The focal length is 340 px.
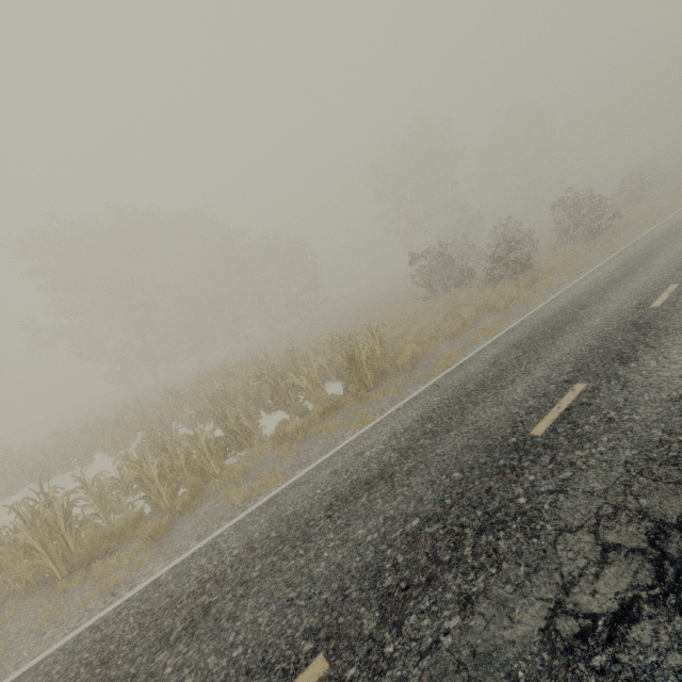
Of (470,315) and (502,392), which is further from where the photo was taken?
(470,315)

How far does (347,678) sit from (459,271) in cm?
2083

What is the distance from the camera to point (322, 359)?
1385 centimetres

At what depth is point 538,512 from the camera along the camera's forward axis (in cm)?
397

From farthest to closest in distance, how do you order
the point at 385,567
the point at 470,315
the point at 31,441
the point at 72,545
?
the point at 31,441, the point at 470,315, the point at 72,545, the point at 385,567

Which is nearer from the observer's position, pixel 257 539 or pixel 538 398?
pixel 257 539

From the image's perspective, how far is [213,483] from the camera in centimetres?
866

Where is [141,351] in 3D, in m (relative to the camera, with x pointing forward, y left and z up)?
(29.16, 17.08, -0.87)

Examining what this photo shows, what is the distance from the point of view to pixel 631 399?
5.29 m

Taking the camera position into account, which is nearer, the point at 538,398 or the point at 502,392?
the point at 538,398

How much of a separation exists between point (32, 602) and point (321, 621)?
265 inches

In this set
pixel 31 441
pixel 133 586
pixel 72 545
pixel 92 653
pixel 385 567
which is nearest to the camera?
pixel 385 567

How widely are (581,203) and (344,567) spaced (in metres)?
26.4

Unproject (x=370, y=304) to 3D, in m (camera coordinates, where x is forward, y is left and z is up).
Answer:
(33.62, -2.89, 3.63)

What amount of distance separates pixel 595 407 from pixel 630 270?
9.70 m

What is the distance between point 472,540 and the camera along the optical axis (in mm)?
3924

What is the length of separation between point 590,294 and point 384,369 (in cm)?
711

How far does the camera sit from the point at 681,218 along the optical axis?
685 inches

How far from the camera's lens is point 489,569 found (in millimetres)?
3529

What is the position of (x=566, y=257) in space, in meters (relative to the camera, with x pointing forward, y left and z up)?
(19.41, -12.83, 4.76)

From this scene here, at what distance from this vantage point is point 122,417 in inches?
688
